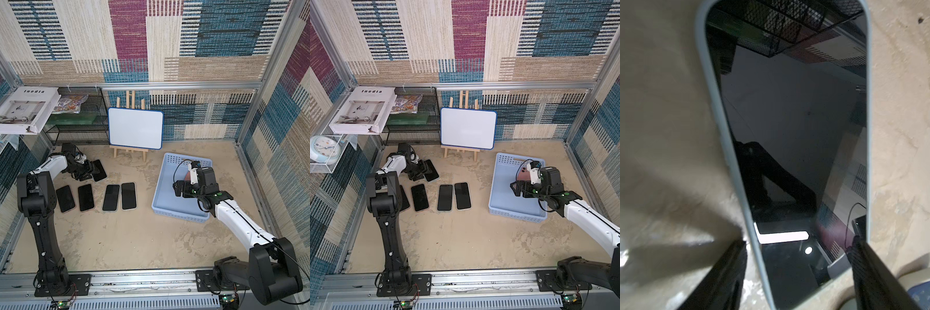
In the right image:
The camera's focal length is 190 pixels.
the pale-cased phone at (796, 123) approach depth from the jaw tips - 1.8 centimeters.
